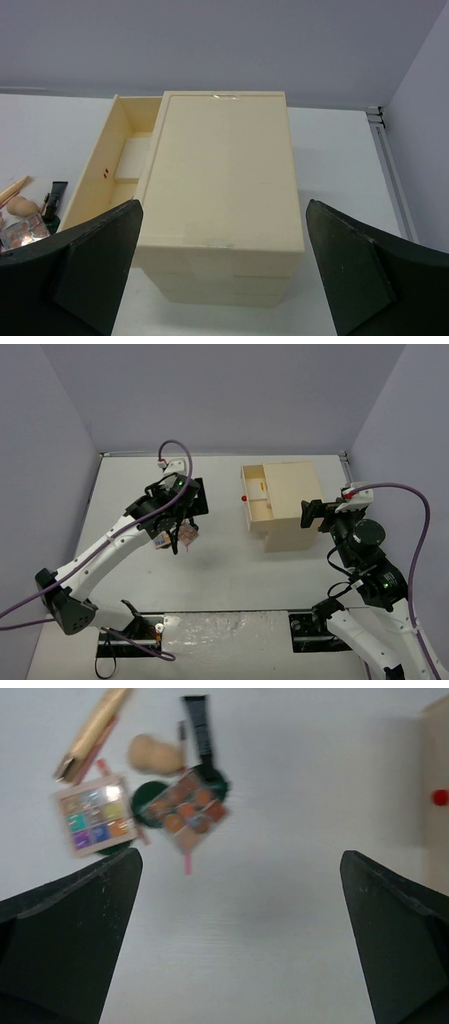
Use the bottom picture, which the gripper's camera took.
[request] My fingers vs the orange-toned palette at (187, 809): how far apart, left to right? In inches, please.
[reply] Left: 2.6 inches
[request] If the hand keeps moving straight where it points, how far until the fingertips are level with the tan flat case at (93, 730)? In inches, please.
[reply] 8.6 inches
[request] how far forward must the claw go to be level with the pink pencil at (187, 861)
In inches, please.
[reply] 4.7 inches
